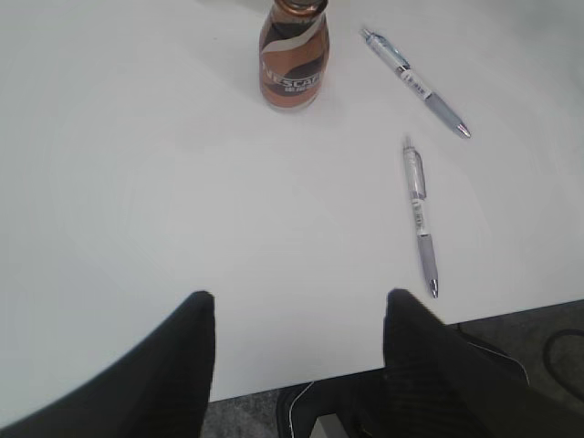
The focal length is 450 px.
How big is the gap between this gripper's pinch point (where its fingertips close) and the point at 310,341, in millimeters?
276

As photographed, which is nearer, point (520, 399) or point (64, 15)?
point (520, 399)

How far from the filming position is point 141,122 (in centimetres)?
41.2

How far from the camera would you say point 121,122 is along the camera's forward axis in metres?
0.411

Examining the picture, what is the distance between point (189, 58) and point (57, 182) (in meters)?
0.164

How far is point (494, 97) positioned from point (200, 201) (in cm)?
30.2

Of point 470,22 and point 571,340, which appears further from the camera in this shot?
point 571,340

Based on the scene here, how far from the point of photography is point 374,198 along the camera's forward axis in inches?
16.30

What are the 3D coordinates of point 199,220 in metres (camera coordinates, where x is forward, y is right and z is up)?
(0.396, -0.083, -0.014)

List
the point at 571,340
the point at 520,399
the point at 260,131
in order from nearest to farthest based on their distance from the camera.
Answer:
1. the point at 520,399
2. the point at 260,131
3. the point at 571,340

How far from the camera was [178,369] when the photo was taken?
0.087m

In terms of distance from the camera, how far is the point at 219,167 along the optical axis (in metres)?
0.408

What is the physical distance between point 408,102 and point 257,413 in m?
0.939

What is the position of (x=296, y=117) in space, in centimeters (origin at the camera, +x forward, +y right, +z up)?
(42.5, 0.3, 8.3)

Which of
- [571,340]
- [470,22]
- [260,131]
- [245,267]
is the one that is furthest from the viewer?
[571,340]

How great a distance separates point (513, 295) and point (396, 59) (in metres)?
0.245

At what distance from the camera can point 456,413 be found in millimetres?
73

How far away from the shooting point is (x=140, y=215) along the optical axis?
1.291 feet

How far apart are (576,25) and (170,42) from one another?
415mm

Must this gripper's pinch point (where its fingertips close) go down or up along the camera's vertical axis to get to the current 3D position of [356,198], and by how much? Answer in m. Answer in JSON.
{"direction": "up", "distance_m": 0.037}

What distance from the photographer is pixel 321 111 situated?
1.405 feet

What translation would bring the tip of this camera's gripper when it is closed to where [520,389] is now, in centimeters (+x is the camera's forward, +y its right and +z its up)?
(-4.6, 3.5, 0.1)

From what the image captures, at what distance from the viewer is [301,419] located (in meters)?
1.004

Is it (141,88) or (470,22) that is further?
(470,22)

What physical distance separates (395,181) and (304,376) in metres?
0.191

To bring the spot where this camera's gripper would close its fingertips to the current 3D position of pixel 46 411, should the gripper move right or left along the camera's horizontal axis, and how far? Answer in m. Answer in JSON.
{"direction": "left", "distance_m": 0.039}

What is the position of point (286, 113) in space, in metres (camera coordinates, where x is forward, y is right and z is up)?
(0.425, -0.005, 0.086)
